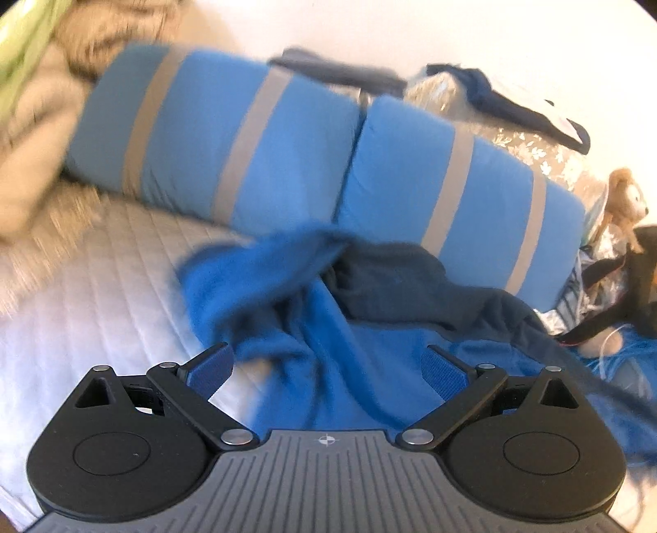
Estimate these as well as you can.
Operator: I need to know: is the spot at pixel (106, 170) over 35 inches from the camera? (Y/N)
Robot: N.
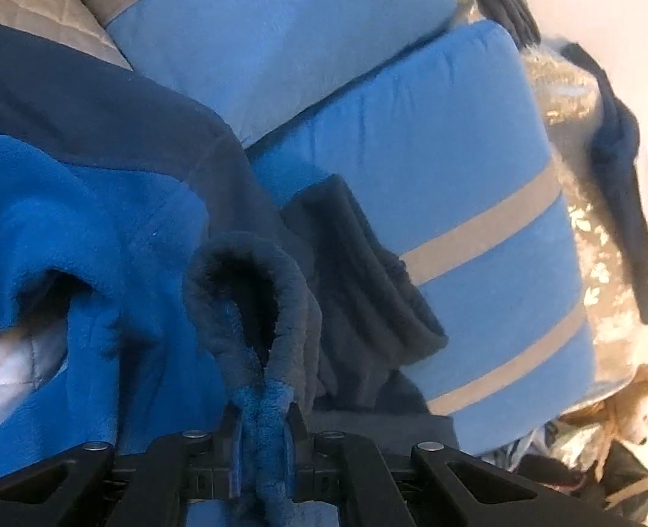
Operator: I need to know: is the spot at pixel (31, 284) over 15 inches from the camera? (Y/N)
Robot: N.
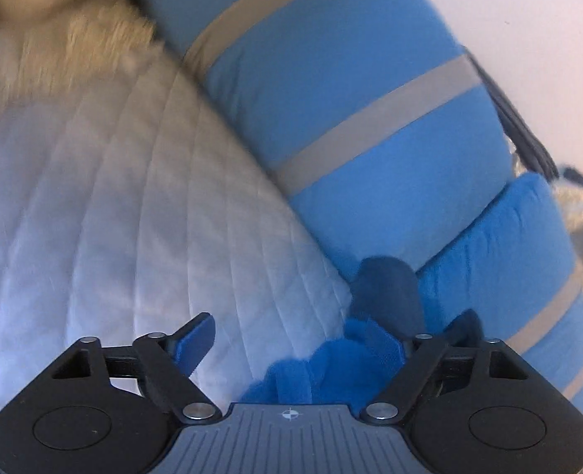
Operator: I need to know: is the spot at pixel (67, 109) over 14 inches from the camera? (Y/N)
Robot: N.
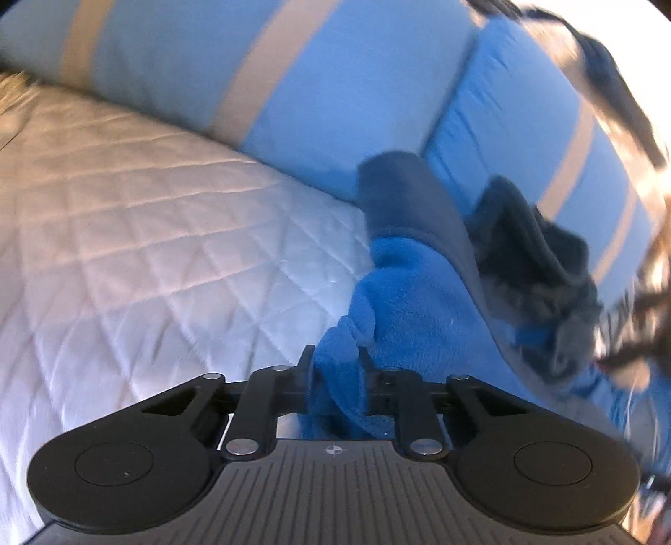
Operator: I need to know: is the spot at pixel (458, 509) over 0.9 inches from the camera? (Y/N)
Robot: Y.
